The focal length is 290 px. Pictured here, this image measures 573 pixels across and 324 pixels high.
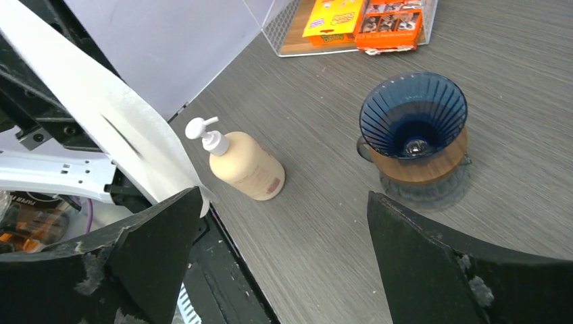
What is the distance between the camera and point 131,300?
0.281ft

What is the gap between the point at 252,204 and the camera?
1.669ft

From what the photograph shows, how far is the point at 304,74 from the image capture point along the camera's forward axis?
58.7cm

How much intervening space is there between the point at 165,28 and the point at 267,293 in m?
0.604

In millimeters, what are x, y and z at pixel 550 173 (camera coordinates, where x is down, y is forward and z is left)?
(12, 338, -306)

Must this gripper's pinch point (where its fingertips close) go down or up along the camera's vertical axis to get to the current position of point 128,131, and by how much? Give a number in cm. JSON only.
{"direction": "up", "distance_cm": 3.4}

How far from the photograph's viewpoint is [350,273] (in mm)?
390

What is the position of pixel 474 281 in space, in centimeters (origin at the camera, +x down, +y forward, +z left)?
(2.6, 6.5, -4.2)

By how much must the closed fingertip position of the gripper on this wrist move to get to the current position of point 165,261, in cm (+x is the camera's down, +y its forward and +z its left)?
(2.0, -4.1, 4.3)

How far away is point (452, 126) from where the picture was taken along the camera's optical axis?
270mm

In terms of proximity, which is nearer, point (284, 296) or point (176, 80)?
point (284, 296)

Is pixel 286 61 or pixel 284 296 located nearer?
pixel 284 296

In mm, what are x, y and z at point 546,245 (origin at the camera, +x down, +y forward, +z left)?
(89, 313, -280)

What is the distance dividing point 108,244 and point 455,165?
0.299 meters

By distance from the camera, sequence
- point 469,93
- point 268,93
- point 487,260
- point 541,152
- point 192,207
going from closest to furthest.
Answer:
point 487,260 → point 192,207 → point 541,152 → point 469,93 → point 268,93

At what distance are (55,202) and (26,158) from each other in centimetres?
39.4

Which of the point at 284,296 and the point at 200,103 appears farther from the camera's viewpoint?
the point at 200,103

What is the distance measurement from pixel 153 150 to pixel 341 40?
1.536 ft

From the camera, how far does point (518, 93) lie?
15.33 inches

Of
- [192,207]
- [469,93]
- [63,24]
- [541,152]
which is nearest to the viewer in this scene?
[192,207]

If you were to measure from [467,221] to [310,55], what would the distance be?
1.379ft

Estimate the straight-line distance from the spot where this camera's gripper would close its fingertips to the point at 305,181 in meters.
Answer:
0.334

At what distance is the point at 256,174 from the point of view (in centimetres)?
42.9

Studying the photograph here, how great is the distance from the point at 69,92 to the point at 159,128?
1.79 inches

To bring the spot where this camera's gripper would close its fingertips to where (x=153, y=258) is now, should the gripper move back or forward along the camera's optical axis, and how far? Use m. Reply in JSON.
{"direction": "back", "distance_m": 0.051}

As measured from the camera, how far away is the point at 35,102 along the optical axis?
182 mm

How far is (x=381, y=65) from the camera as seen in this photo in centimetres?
51.1
